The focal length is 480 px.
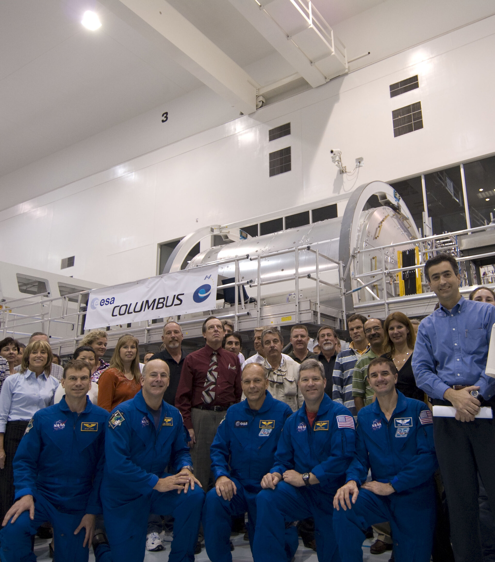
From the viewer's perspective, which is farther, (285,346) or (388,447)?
(285,346)

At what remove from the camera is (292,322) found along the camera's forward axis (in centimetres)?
782

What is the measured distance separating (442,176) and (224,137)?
767cm

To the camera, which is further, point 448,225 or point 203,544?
point 448,225

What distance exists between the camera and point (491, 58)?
11953 mm

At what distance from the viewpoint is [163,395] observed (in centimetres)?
517

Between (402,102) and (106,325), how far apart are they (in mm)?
9791

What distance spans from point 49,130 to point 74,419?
64.7 feet

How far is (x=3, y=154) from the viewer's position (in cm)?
2238

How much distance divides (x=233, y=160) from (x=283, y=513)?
13957 mm

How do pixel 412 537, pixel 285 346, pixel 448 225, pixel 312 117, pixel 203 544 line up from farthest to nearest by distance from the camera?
pixel 312 117 > pixel 448 225 > pixel 285 346 > pixel 203 544 > pixel 412 537

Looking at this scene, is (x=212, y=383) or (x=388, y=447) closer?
(x=388, y=447)

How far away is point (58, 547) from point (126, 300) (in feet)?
21.1

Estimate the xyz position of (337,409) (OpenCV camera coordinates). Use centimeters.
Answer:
(75, 107, 403)

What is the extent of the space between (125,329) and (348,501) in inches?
314

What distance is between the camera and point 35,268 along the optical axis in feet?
71.1

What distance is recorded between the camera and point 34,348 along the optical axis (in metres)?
4.98

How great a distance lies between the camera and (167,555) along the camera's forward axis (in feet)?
14.1

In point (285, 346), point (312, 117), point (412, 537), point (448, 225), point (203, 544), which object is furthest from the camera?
point (312, 117)

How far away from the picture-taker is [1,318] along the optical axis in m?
12.9

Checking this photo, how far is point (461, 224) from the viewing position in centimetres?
1205

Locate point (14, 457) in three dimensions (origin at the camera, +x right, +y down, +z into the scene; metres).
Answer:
(-1.85, 1.41, 3.83)

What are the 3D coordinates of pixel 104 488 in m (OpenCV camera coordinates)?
(-1.14, 1.65, 3.84)
